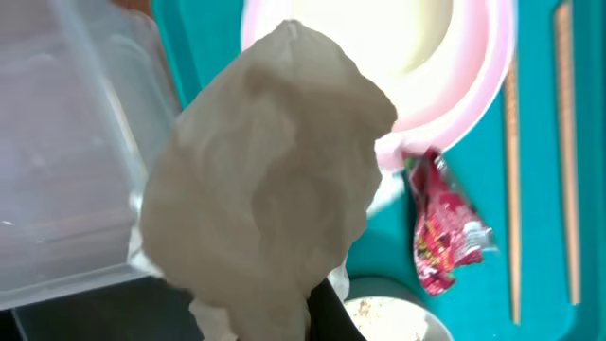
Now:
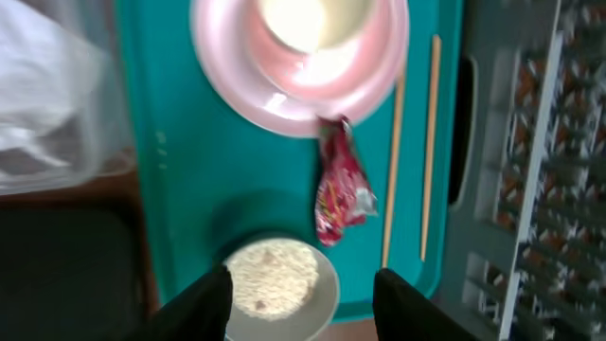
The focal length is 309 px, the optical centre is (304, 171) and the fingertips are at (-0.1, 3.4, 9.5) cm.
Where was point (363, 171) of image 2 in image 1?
[469, 204]
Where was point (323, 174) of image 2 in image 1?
[418, 216]
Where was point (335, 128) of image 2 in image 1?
[427, 163]
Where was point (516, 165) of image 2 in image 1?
out of view
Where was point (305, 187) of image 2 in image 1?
[397, 227]
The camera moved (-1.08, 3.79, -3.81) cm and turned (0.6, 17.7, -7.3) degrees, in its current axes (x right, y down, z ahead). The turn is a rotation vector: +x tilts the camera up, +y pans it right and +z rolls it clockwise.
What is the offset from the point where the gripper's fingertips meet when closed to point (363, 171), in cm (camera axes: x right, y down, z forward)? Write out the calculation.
In image 1: (469, 204)
Lens distortion: small
Without the rotation = (469, 204) rotated by (-0.6, -17.7, 7.3) degrees = (356, 217)
Disparity in y = 217 - 171 = 46 px
Pixels from centre = 217 - 171 = 46 px
Depth = (focal length * move down - pixels from centre * move ahead) / disparity = (309 * 3.79 - 46 * (-3.81)) / 46 = (1171.11 - (-175.26)) / 46 = 1346.37 / 46 = 29.3 cm
Right of the camera = (x - centre x) * depth / focal length = (363 - 304) * 29.3 / 309 = 5.6 cm
Down from the camera = (y - centre y) * depth / focal length = (171 - 171) * 29.3 / 309 = 0.0 cm
From the fingertips = (right, down, depth) - fingertips = (5.6, 0.0, 29.3) - (-0.1, 3.4, 9.5) = (5.7, -3.4, 19.8) cm
Is that point where the fingertips would close? no
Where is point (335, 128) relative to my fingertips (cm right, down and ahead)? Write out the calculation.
In image 1: (427, 163)
Lens distortion: small
Without the rotation = (427, 163) rotated by (-0.6, -17.7, 7.3) degrees = (326, 175)
Disparity in y = 175 - 128 = 47 px
Pixels from centre = 175 - 171 = 4 px
Depth = (focal length * move down - pixels from centre * move ahead) / disparity = (309 * 3.79 - 4 * (-3.81)) / 47 = (1171.11 - (-15.24)) / 47 = 1186.35 / 47 = 25.2 cm
Right of the camera = (x - centre x) * depth / focal length = (335 - 304) * 25.2 / 309 = 2.5 cm
Down from the camera = (y - centre y) * depth / focal length = (128 - 171) * 25.2 / 309 = -3.5 cm
From the fingertips = (right, down, depth) - fingertips = (2.5, -3.5, 25.2) - (-0.1, 3.4, 9.5) = (2.6, -6.9, 15.7) cm
Is that point where the fingertips would close? no
